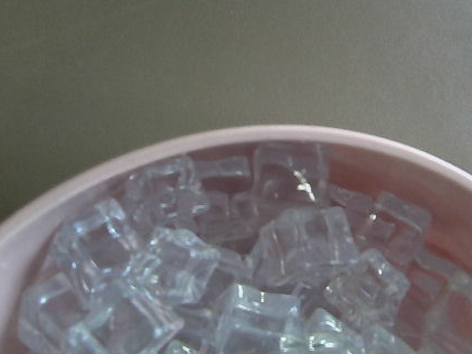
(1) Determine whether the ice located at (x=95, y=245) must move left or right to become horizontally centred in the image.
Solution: right
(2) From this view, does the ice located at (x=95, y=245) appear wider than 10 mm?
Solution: yes
